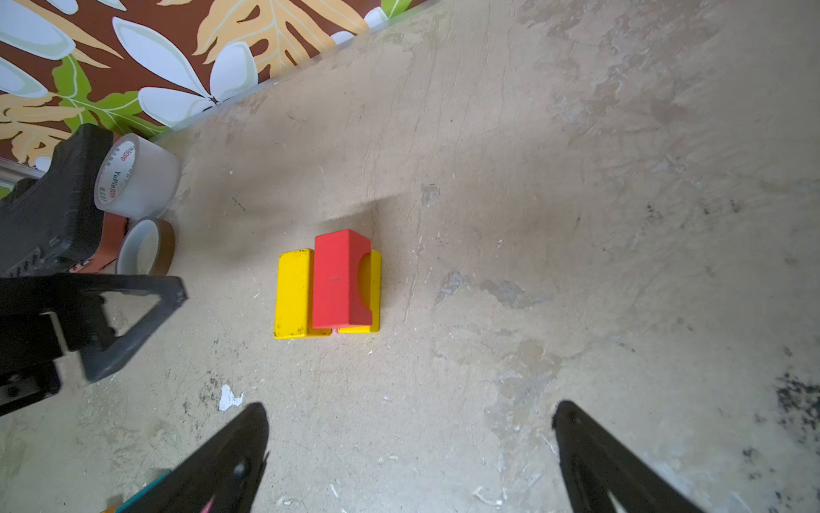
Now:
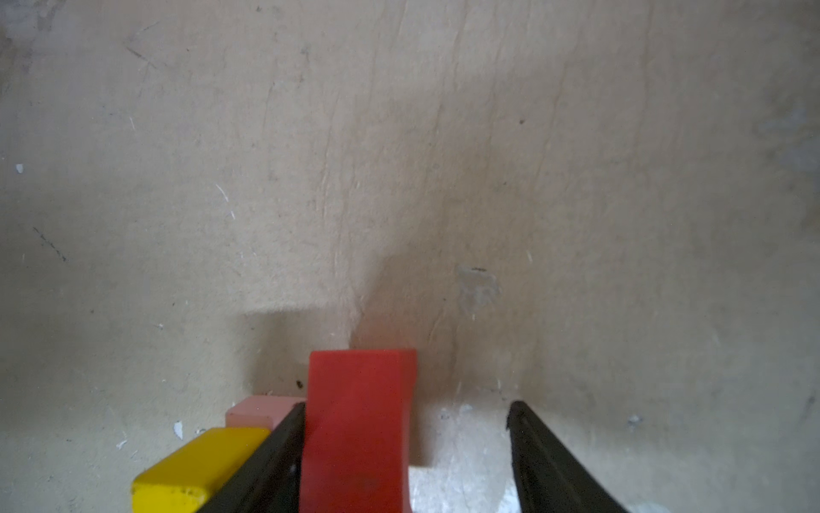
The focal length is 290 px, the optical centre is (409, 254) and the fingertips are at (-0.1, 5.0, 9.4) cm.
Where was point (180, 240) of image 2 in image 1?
[299, 192]
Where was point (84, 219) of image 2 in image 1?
[256, 190]
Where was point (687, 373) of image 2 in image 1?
[523, 216]
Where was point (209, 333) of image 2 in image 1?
[306, 233]
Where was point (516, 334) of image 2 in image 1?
[447, 210]
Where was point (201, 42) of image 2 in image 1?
[320, 109]
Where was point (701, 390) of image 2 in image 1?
[529, 223]
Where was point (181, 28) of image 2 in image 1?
[312, 105]
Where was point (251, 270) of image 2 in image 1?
[330, 201]
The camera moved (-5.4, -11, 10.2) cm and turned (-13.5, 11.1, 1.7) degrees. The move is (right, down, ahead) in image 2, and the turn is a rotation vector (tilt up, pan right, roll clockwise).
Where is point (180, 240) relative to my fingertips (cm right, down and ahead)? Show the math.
Same point in image 1: (299, 192)
Lens distortion: small
Corrected for the turn = (299, 192) rotated by (13.5, -11.1, -1.7) degrees = (211, 109)
Disparity in y = 109 − 240 = -131 px
Pixels from centre = 109 − 254 = -145 px
Depth = (focal length × move down − pixels from centre × move ahead) ÷ disparity = (290 × (-11) − (-145) × 10.2) ÷ (-131) = (-3190 − (-1479)) ÷ (-131) = -1711 ÷ (-131) = 13.1 cm
Right of the camera = (x − centre x) × depth ÷ focal length = (180 − 409) × 13.1 ÷ 290 = -10.3 cm
Down from the camera = (y − centre y) × depth ÷ focal length = (240 − 254) × 13.1 ÷ 290 = -0.6 cm
From the fingertips = (right, down, depth) − fingertips = (-10.3, -0.6, 13.1) − (-0.1, 5.0, 9.4) = (-10.2, -5.6, 3.7) cm
Between the fingers? no
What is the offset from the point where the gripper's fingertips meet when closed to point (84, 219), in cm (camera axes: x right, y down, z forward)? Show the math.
Same point in image 1: (256, 190)
Lens distortion: small
Corrected for the turn = (256, 190) rotated by (13.5, -11.1, -1.7) degrees = (152, 104)
Disparity in y = 104 − 219 = -115 px
Pixels from centre = 104 − 254 = -150 px
Depth = (focal length × move down − pixels from centre × move ahead) ÷ disparity = (290 × (-11) − (-150) × 10.2) ÷ (-115) = (-3190 − (-1530)) ÷ (-115) = -1660 ÷ (-115) = 14.4 cm
Right of the camera ≈ -16.2 cm
Down from the camera ≈ -1.6 cm
From the fingertips = (right, down, depth) − fingertips = (-16.2, -1.6, 14.4) − (-0.1, 5.0, 9.4) = (-16.1, -6.6, 5.0) cm
Between the fingers? no
